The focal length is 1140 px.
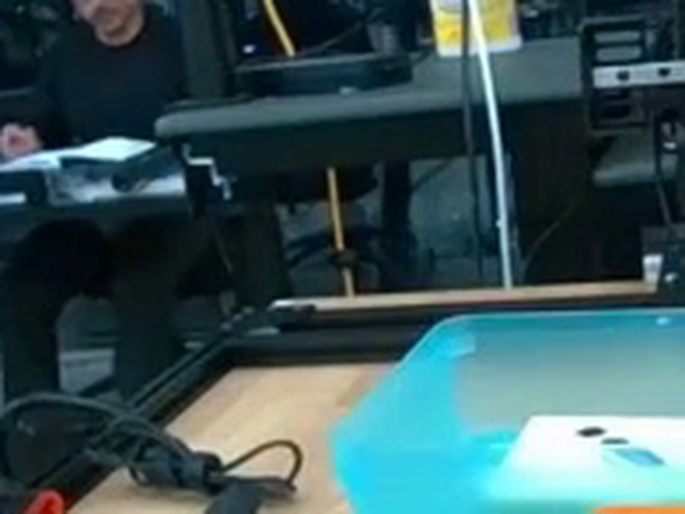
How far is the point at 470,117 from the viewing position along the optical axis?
3.512ft

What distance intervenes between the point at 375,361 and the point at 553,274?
34.5 centimetres

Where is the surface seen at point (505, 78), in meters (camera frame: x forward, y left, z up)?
(1.116, -0.160, 0.171)

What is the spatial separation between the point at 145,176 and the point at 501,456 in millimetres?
1824

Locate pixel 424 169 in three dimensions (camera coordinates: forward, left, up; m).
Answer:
(1.312, -0.098, 0.097)

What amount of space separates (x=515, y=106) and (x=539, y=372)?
484 millimetres

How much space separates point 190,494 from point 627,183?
1.860ft

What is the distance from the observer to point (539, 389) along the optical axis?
61.6 cm

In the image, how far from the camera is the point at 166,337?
8.647ft

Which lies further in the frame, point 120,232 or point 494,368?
point 120,232

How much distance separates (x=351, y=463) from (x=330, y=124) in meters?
0.698

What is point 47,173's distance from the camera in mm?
2232

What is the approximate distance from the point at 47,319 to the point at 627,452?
234.1cm

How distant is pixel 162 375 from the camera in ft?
2.567

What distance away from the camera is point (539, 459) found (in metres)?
0.444

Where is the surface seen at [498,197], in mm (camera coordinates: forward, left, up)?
(1069, -148, 55)

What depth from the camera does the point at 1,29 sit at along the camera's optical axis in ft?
11.869

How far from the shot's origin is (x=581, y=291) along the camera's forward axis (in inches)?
33.55

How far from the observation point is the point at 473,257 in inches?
45.47
